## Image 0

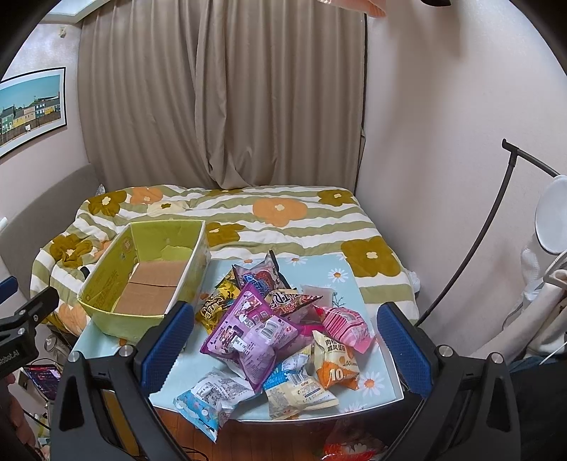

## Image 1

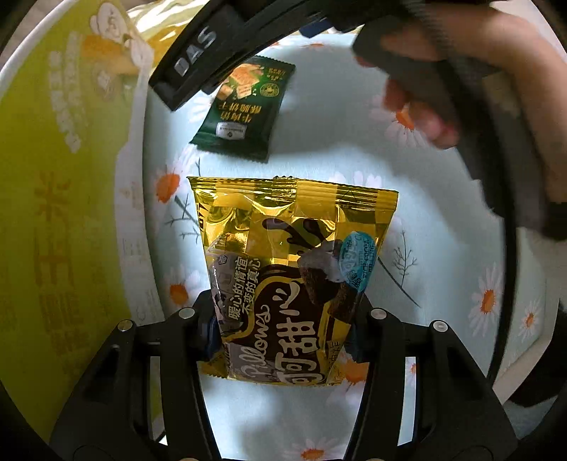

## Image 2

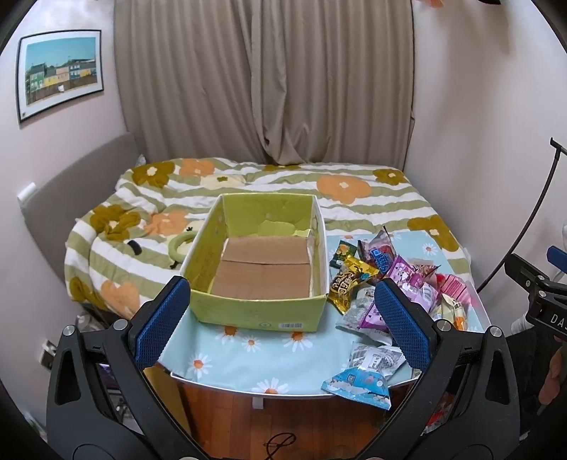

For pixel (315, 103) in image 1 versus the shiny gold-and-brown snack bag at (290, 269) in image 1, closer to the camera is the shiny gold-and-brown snack bag at (290, 269) in image 1.
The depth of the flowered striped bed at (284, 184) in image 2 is 1252 mm.
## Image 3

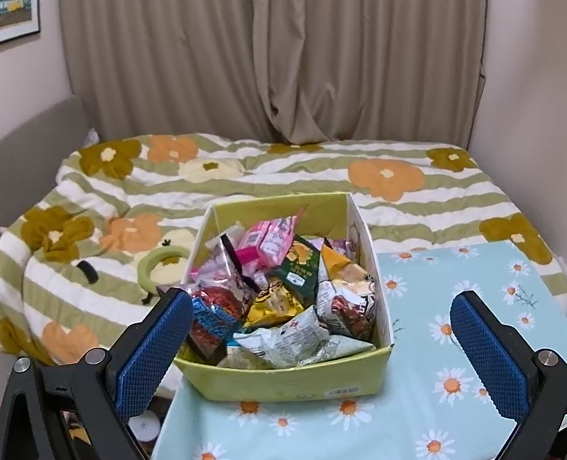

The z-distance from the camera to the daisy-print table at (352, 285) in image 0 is 524 mm.
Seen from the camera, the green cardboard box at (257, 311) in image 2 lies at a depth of 352 mm.
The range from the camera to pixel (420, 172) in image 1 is 127 mm.
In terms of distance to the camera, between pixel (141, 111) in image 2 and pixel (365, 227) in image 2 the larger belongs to pixel (141, 111) in image 2.
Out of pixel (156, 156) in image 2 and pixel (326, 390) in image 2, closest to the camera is pixel (326, 390) in image 2.
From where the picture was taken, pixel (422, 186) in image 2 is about 1198 mm away.
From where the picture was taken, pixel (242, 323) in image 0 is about 303 mm away.
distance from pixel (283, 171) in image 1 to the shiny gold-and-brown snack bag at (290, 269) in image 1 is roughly 80 mm
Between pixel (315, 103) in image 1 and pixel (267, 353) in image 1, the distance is 150 mm.
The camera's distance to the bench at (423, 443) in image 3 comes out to 303 mm.
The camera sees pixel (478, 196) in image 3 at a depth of 1005 mm.
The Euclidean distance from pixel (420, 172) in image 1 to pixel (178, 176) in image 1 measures 166 mm.
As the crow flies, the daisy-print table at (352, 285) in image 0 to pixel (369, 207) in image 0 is 986 mm.
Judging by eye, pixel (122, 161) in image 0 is 1183 mm from the camera.
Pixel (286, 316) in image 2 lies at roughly 358 mm from the camera.
